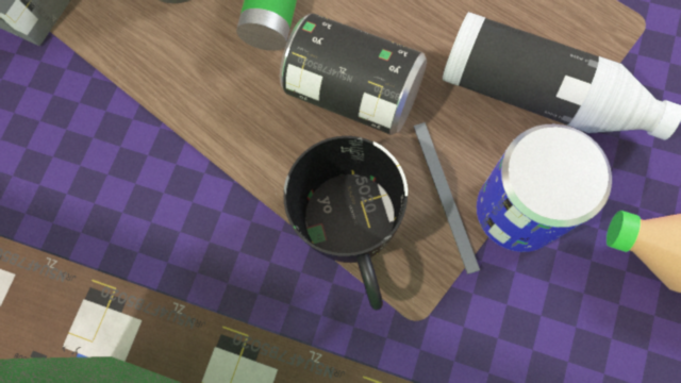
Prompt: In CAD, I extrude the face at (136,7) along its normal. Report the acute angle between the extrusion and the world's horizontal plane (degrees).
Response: 90°

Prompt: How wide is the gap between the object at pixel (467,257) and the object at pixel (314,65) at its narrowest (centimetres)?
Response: 0.9 cm

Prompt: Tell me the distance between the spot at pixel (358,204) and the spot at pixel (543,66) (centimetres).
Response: 19.1 cm

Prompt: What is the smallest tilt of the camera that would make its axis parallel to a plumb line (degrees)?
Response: 16°

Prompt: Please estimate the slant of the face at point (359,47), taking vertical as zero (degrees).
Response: 78°

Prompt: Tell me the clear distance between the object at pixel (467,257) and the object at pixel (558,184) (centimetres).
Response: 1.4 cm

